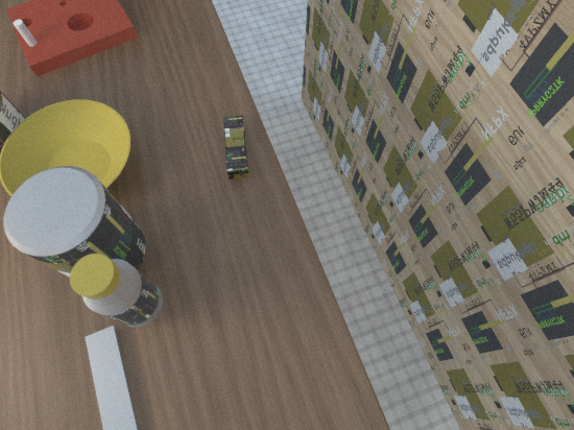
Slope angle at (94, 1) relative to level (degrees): 0
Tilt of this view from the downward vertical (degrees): 23
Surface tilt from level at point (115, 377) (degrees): 0
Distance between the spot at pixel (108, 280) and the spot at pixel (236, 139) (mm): 208
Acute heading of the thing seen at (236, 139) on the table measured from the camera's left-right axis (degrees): 83
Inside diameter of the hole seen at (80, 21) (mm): 33
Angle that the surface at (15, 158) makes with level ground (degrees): 49
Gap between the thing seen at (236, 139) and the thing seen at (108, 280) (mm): 130
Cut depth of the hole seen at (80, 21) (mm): 17
